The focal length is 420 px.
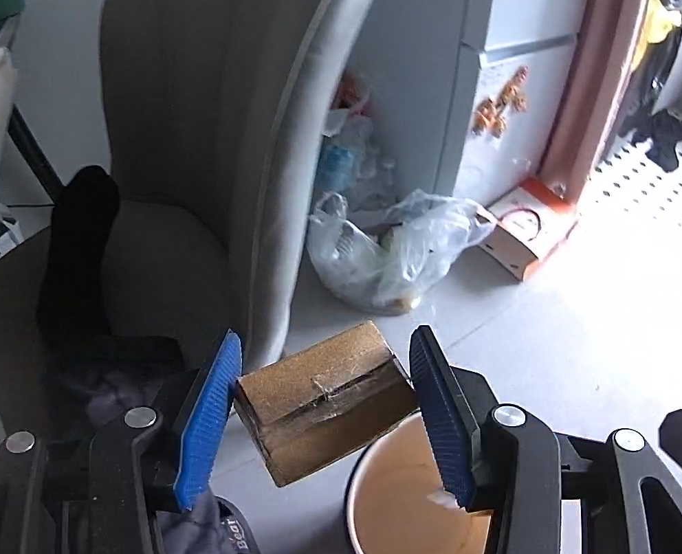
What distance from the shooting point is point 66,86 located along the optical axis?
2.519ft

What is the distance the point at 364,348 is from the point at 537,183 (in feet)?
4.05

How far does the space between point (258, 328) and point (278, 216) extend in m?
0.13

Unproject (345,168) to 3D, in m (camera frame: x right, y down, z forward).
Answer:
(0.011, -0.238, 0.906)

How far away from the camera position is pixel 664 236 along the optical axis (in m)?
1.20

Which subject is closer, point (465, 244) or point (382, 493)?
point (382, 493)

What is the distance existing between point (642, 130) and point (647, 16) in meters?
0.93

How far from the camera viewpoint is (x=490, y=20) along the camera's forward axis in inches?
24.19

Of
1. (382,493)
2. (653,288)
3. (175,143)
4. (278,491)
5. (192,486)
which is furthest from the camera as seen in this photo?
(653,288)

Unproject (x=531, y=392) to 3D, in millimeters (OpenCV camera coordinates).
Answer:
(443, 276, 893)

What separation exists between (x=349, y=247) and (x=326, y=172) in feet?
0.56

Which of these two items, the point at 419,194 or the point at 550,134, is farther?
the point at 550,134

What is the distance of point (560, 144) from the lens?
1.08 meters

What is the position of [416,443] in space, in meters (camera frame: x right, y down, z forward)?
(0.104, 0.229, 0.541)

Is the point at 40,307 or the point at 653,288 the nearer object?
the point at 40,307

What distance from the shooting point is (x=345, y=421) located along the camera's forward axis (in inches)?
4.41

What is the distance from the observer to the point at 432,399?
0.10 m

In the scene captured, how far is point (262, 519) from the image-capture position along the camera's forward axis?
0.73 metres

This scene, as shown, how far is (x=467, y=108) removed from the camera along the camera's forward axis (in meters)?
0.77

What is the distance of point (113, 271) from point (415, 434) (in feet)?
1.47

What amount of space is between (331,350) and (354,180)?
2.848 ft

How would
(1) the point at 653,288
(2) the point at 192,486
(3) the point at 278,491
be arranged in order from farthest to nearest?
(1) the point at 653,288 > (3) the point at 278,491 > (2) the point at 192,486

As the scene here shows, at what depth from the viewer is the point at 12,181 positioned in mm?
824
